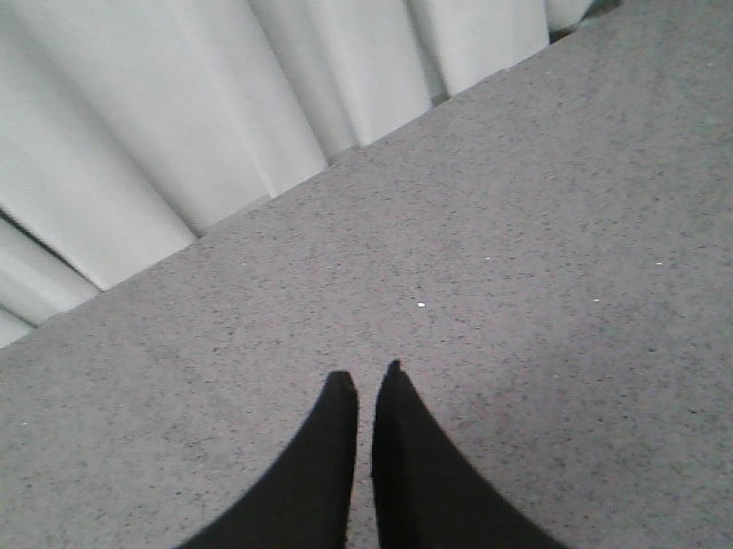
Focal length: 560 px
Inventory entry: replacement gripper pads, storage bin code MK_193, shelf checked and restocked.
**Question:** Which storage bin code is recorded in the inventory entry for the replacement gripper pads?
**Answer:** MK_193

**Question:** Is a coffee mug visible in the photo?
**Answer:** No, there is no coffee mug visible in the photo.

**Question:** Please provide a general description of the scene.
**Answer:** The photo shows a largely empty, speckled grey surface that borders a pale curtain hanging in soft vertical folds. Two dark, pointed gripper fingers extend into view from the bottom edge. No separate object appears to be resting on the surface.

**Question:** Give the range difference of point (638, 253) relative to point (426, 492). In cm, please. A rough figure will do.
**Answer:** about 40 centimeters

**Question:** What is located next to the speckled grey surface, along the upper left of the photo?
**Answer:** A pale, draped curtain.

**Question:** Looking at this photo, what's the depth of the point located at (139, 137)? In cm, please. A rough figure will do.
**Answer:** about 50 centimeters

**Question:** what depth is point (435, 327) at
In cm, please. A rough figure will do.
**Answer:** about 47 centimeters

